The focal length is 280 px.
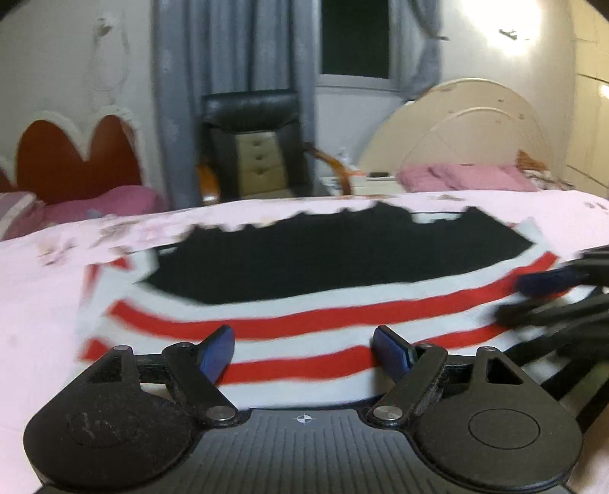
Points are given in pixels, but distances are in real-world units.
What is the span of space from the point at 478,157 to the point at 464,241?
1.78 m

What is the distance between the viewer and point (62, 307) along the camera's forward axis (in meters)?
0.18

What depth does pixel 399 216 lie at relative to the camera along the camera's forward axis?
11.74 inches

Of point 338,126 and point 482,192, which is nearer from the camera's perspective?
point 482,192

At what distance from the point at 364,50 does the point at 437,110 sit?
543mm

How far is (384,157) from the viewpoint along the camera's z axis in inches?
59.75

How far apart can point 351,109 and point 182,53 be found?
36.94 inches

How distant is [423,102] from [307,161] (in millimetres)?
798

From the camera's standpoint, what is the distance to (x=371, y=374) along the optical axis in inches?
5.59

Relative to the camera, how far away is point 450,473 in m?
0.04

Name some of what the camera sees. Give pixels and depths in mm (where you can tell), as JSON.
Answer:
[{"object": "small garment", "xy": [304, 304], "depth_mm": 189}, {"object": "pink bedspread", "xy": [45, 288]}]

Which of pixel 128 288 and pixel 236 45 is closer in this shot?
pixel 128 288

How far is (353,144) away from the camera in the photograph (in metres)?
1.50

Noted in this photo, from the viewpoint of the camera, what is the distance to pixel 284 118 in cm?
115.0

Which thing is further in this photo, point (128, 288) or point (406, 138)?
point (406, 138)

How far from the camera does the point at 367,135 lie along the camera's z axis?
1487 millimetres

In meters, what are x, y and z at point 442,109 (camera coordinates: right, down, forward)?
(0.808, -0.907, 1.366)

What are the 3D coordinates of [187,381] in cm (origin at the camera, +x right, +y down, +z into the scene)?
(-3.5, 3.5, 7.5)
